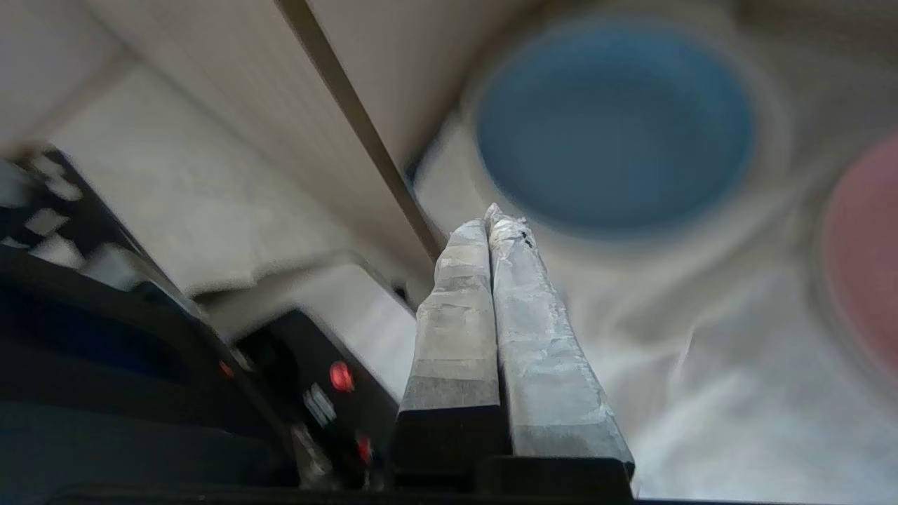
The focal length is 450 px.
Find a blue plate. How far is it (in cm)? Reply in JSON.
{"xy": [615, 128], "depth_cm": 37.0}
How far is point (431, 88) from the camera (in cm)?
38.4
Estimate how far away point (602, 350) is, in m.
0.334
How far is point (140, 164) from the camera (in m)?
1.159
